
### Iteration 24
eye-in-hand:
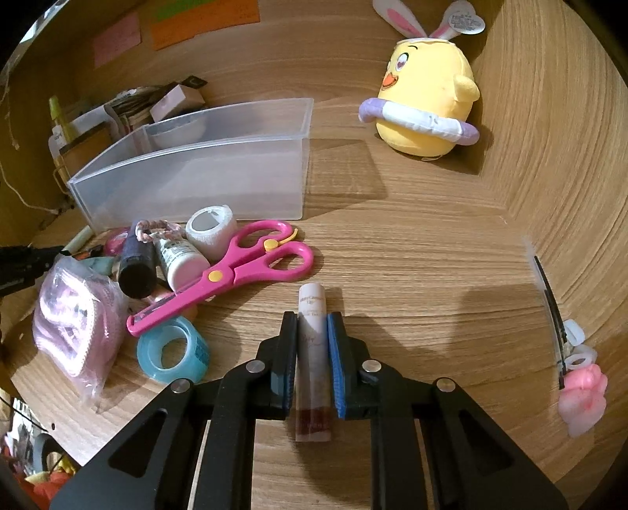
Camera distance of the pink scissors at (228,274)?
5.4 inches


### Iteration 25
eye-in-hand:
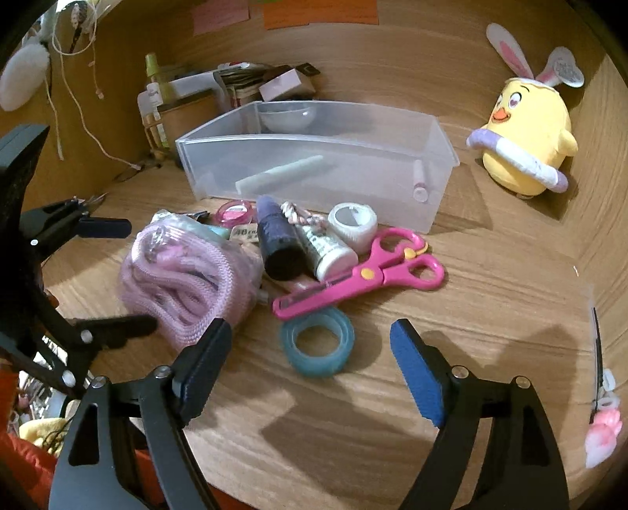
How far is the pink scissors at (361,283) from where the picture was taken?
5.6 inches


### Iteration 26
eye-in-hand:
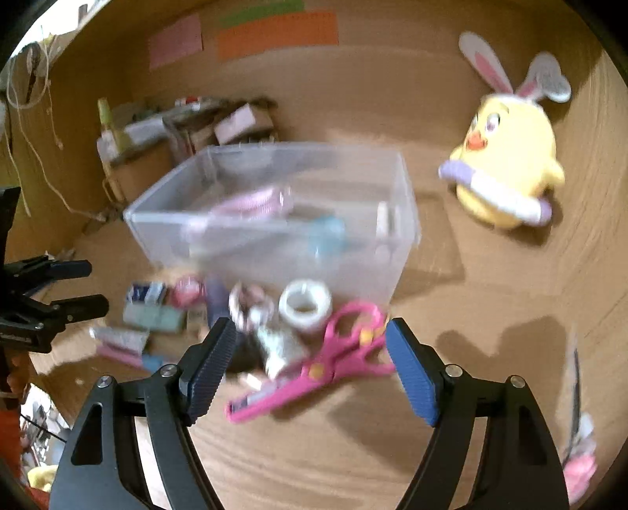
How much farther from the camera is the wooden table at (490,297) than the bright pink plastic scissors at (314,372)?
1.7 inches

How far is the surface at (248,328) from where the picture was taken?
6.0 inches


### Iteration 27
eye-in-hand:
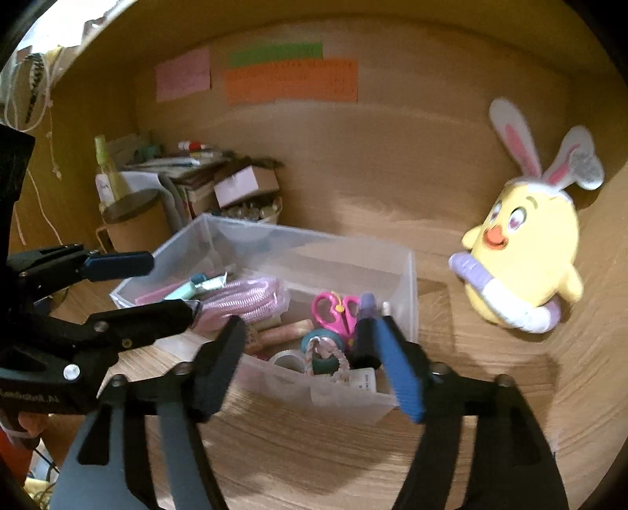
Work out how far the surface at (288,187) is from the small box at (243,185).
3.3 inches

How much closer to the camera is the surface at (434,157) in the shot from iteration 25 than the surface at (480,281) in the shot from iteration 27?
2.1 inches

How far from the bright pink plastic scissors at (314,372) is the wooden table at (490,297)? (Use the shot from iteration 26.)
7.0 inches

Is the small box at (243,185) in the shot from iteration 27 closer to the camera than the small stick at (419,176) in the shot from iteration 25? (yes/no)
no

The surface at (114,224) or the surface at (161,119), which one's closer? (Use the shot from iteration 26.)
the surface at (161,119)

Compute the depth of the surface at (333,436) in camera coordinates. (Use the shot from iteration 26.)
4.8 inches

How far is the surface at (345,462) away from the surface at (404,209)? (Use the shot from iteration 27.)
12.7 inches

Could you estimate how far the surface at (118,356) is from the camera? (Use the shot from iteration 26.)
6.1 inches

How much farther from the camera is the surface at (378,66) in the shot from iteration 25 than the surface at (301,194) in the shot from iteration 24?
4.6 inches

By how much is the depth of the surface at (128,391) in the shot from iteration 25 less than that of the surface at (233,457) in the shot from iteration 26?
2.2 inches

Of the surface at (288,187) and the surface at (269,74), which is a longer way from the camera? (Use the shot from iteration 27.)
the surface at (288,187)

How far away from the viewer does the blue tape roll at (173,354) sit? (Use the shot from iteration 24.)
4.7 inches

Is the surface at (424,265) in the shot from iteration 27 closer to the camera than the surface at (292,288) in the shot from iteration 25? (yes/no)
no

